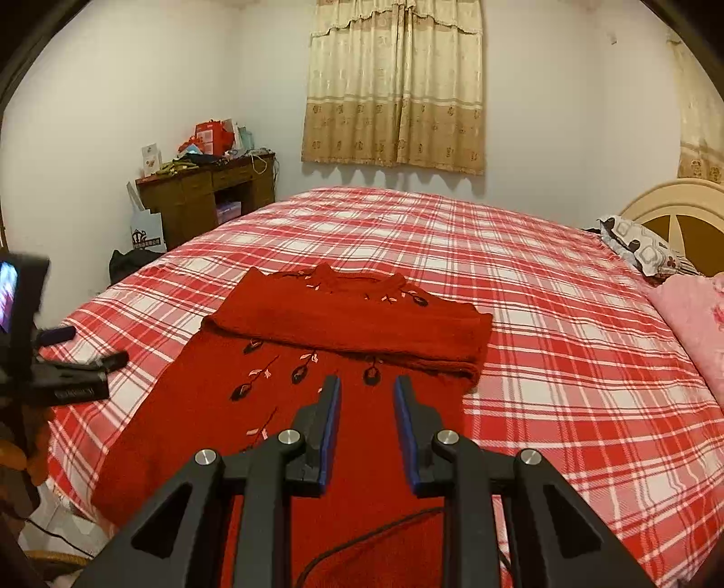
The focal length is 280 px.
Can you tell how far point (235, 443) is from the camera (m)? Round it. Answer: 0.23 m, roughly.
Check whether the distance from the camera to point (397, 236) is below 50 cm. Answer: no
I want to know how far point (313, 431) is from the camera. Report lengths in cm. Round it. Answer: 8 cm.
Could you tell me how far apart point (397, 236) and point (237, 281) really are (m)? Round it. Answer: roughly 0.43 m
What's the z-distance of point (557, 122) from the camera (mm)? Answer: The depth is 1408 mm.
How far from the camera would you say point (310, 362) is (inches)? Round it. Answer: About 13 in from the camera.
